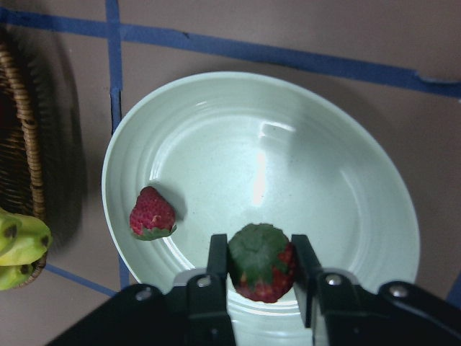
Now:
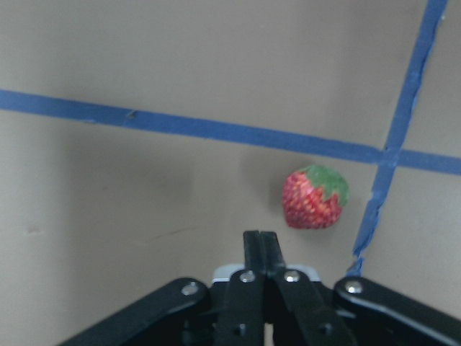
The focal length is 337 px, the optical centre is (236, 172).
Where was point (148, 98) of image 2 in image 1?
out of view
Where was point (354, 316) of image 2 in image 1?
on the gripper
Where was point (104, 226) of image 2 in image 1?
out of view
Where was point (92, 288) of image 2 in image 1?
out of view
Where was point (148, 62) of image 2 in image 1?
out of view
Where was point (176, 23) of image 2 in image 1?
out of view
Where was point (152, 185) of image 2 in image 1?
out of view
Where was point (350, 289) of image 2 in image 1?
on the gripper
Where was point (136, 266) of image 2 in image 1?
out of view
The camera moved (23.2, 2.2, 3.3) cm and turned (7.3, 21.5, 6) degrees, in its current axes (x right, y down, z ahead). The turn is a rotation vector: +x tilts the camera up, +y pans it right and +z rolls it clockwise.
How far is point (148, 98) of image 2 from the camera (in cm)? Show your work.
In image 1: out of view, so can't triangulate
Estimated depth ≈ 16.8 cm
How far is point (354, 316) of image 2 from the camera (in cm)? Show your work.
In image 1: it moves with the camera, so can't triangulate
Estimated depth ≈ 8.5 cm
